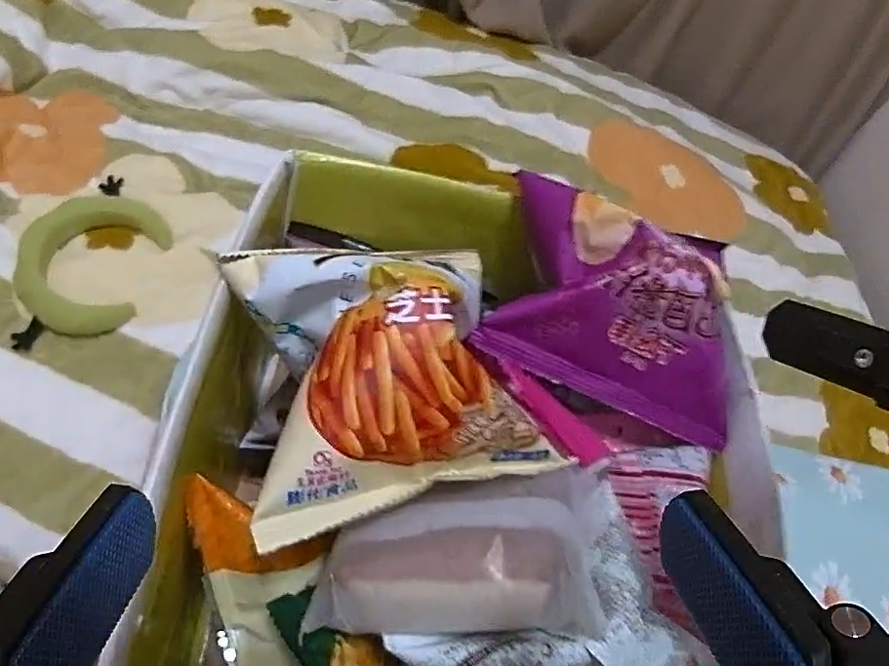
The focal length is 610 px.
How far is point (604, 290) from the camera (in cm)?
24.2
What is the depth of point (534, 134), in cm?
87.0
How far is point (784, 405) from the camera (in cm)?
70.8
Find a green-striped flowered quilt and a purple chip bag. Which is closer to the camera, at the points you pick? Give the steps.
Green-striped flowered quilt: at (45, 57), depth: about 73.0 cm
Purple chip bag: at (625, 326), depth: about 24.9 cm
Depths: 24.9 < 73.0
Closer: purple chip bag
